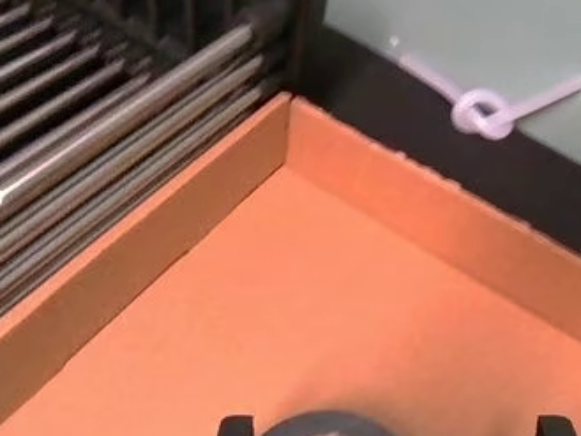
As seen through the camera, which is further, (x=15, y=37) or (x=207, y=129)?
(x=15, y=37)

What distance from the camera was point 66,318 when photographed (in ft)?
0.788

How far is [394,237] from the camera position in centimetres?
29.5

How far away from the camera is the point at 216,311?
0.889 ft

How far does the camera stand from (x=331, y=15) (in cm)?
38.1

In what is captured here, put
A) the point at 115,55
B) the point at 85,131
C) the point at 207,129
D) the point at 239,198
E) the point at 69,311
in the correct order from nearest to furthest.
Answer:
1. the point at 85,131
2. the point at 69,311
3. the point at 207,129
4. the point at 239,198
5. the point at 115,55

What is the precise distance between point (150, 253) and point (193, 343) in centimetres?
3.7

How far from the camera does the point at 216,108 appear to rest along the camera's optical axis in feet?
0.874

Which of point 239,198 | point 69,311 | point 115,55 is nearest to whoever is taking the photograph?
point 69,311

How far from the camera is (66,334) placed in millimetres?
245

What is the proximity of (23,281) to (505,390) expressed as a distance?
0.173m

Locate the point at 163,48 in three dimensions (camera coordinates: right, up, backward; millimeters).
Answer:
(-59, 80, -338)

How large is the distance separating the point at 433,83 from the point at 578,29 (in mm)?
83

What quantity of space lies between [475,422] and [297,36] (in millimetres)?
161

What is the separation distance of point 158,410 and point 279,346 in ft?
0.160

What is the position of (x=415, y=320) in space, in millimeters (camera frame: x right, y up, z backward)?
(50, -41, -273)

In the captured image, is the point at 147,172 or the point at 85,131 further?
the point at 147,172

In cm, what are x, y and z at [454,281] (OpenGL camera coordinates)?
(6.8, -2.6, -28.2)

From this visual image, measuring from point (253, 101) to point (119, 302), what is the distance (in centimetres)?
9.3

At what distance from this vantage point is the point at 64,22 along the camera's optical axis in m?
0.362

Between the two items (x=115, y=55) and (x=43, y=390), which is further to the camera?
(x=115, y=55)

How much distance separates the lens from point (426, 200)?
0.273m

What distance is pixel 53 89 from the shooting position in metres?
0.341
